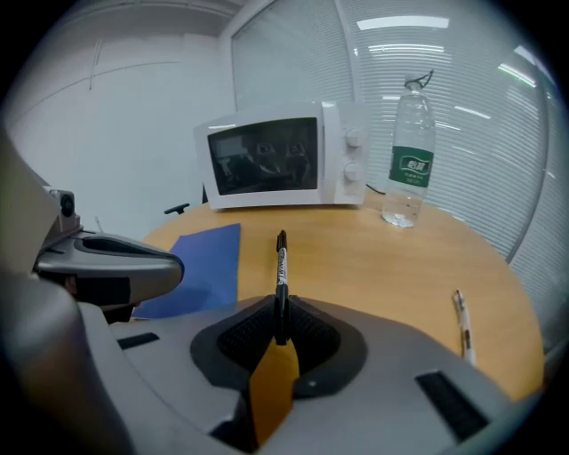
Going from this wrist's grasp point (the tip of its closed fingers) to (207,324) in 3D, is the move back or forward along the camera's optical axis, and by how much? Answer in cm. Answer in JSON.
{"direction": "back", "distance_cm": 5.5}

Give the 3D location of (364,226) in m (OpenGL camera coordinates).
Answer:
(0.166, 0.006, -0.252)

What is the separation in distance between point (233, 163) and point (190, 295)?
0.297 m

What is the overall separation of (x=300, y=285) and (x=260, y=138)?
0.305 meters

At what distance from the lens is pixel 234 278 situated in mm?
160

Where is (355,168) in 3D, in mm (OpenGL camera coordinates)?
(159, 134, -261)

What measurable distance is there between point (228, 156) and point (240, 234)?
0.199m

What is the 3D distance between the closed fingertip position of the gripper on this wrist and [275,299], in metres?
0.009

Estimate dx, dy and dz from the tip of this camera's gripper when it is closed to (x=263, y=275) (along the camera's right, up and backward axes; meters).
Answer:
(-0.018, -0.006, -0.059)

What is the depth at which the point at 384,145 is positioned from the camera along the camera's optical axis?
50.7 cm

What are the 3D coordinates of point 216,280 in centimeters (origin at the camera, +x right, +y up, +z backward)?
(-8.6, -6.6, -15.8)

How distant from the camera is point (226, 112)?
3.504 feet

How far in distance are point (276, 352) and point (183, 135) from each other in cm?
157.7

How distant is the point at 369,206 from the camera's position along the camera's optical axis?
344 mm

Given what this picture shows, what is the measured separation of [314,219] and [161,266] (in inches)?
10.93

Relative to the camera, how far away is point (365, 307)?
11.2 cm

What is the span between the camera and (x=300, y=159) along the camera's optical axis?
0.282m

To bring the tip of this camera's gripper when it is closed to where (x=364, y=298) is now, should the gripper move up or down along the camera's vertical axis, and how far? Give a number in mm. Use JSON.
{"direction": "down", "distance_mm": 21}

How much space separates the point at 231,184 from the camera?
33.1cm

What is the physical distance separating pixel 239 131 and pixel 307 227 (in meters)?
0.267

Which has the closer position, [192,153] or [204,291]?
[204,291]

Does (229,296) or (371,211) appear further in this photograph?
(371,211)

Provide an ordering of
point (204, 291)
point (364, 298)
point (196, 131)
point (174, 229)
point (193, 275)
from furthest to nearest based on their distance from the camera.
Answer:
1. point (174, 229)
2. point (196, 131)
3. point (193, 275)
4. point (204, 291)
5. point (364, 298)

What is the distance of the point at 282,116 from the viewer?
0.239m

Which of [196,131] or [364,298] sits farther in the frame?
[196,131]

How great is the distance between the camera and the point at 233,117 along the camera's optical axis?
24.5 centimetres

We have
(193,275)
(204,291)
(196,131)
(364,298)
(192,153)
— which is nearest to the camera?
(364,298)
